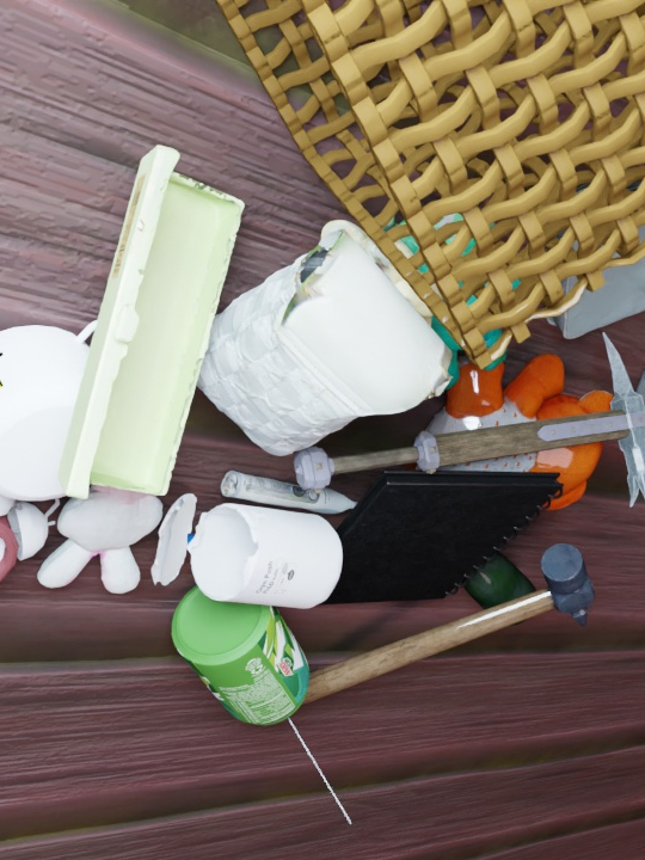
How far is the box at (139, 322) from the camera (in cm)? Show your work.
Endpoints: (173, 148), (79, 498)
Real size ≈ 20.2 cm
Size in pixels = √((173 − 79)² + (498 − 148)²) = 362 px
Focal length ≈ 1100 px
Depth = focal length × real size ÷ size in pixels = 1100 × 20.2 ÷ 362 = 61.4 cm
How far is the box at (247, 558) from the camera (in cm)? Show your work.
Endpoints: (158, 540), (342, 570)
Real size ≈ 14.2 cm
Size in pixels = √((342 − 158)² + (570 − 540)²) = 186 px
Depth = focal length × real size ÷ size in pixels = 1100 × 14.2 ÷ 186 = 84.0 cm
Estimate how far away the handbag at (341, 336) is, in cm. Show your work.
Endpoints: (238, 426), (409, 286)
Real size ≈ 14.1 cm
Size in pixels = √((409 − 238)² + (426 − 286)²) = 221 px
Depth = focal length × real size ÷ size in pixels = 1100 × 14.1 ÷ 221 = 70.2 cm
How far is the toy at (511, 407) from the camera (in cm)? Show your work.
Endpoints: (447, 390), (602, 454)
Real size ≈ 14.4 cm
Size in pixels = √((602 − 447)² + (454 − 390)²) = 168 px
Depth = focal length × real size ÷ size in pixels = 1100 × 14.4 ÷ 168 = 94.3 cm
